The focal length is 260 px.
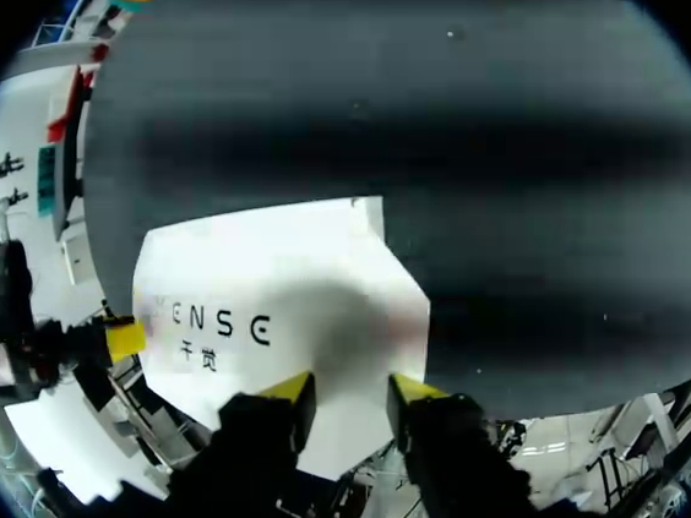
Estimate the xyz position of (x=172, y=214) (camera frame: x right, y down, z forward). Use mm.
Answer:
(-181, -49, 222)

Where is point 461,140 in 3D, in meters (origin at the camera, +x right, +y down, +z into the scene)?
(0.064, -0.067, 0.122)

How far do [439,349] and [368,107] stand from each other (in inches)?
6.39

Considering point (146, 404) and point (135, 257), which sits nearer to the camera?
point (135, 257)

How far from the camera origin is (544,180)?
0.357 ft

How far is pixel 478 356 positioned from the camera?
14.9cm

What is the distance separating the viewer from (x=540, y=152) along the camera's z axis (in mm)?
105

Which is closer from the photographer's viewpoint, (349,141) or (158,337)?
(349,141)

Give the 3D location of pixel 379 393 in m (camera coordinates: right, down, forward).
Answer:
(0.018, 0.072, 0.123)

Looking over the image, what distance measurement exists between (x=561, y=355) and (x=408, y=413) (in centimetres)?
14.2

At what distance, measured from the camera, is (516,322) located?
0.134 meters

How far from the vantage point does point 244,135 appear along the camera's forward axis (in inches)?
6.64

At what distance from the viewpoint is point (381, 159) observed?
0.141m

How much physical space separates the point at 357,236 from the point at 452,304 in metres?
0.074

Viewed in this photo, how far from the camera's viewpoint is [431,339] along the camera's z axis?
0.158m

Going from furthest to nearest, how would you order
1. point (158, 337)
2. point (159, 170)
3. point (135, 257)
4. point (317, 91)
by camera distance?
point (135, 257)
point (159, 170)
point (158, 337)
point (317, 91)

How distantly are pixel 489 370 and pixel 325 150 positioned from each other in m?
0.186

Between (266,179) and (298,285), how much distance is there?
85 mm

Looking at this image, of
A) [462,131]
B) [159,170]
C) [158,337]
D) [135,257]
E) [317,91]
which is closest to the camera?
[462,131]

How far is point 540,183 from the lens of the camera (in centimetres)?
11.0

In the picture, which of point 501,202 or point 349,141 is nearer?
point 501,202

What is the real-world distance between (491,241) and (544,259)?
3.7cm

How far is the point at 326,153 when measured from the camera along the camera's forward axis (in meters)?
0.152
